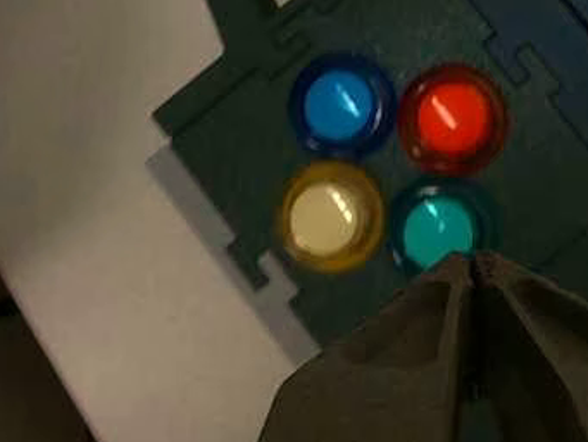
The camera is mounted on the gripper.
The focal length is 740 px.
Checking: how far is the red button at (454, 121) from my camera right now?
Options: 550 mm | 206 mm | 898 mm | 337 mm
206 mm

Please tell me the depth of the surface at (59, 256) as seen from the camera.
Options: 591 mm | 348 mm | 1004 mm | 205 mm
348 mm

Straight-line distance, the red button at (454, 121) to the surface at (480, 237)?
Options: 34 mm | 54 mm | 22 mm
34 mm

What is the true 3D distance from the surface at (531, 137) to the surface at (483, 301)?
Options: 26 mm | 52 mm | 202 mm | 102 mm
102 mm

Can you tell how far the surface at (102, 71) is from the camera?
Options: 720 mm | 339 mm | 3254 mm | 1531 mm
339 mm

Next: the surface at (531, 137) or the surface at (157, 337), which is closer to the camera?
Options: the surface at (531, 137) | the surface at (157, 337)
the surface at (531, 137)

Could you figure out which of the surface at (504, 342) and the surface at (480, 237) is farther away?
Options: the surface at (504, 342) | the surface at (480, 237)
the surface at (480, 237)

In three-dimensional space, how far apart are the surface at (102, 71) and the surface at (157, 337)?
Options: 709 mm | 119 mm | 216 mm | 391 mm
119 mm

